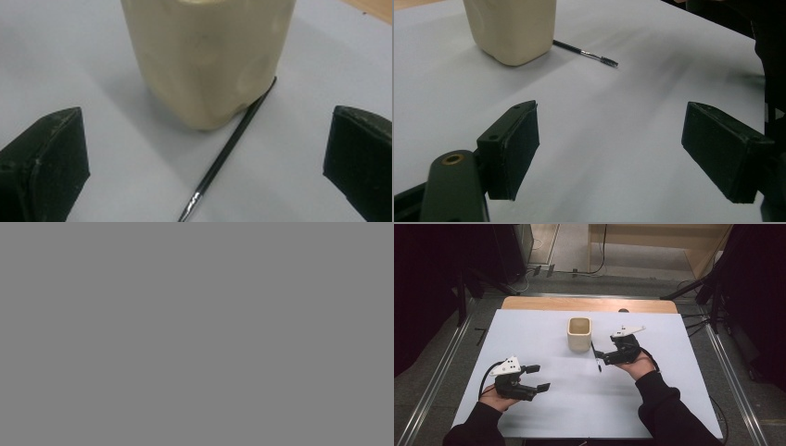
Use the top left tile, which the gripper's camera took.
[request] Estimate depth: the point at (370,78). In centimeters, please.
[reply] 24.2 centimeters.
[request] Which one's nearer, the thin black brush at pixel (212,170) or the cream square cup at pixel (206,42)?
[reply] The cream square cup.
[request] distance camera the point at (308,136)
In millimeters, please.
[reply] 212 millimeters.
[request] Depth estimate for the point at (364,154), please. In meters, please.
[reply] 0.084 meters.
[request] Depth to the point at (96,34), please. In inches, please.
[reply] 11.4 inches.
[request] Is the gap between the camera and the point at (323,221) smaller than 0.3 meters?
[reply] Yep.
